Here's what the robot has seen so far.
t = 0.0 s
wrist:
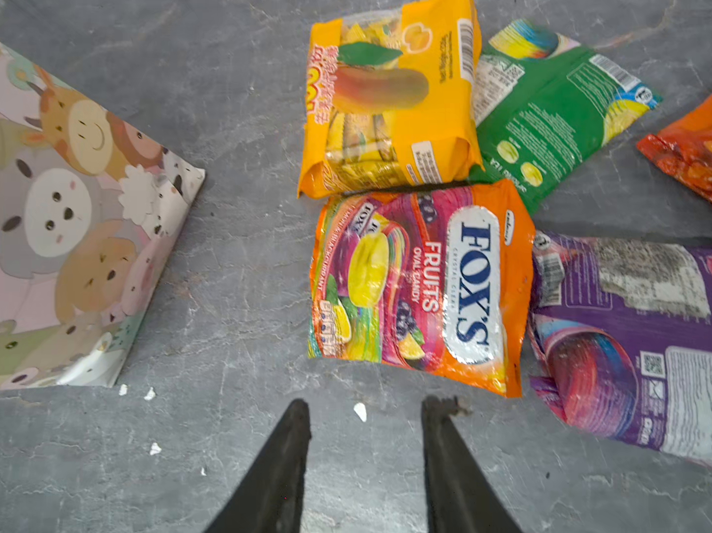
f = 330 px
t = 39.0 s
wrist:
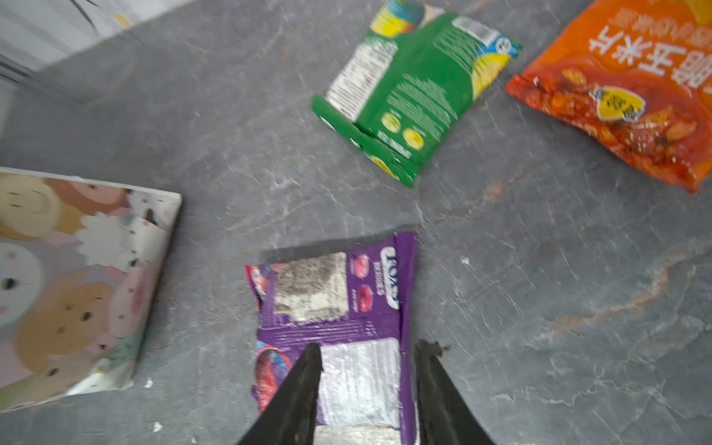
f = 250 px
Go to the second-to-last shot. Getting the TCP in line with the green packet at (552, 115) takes 14.4 centimeters right and 4.7 centimeters up.
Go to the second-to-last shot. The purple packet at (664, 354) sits 18.9 centimeters from the camera.
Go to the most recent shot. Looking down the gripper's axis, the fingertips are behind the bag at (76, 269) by 10.3 centimeters.
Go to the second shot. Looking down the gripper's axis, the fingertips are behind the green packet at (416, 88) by 16.6 centimeters.
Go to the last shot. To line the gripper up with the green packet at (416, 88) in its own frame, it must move 8.1 centimeters up.
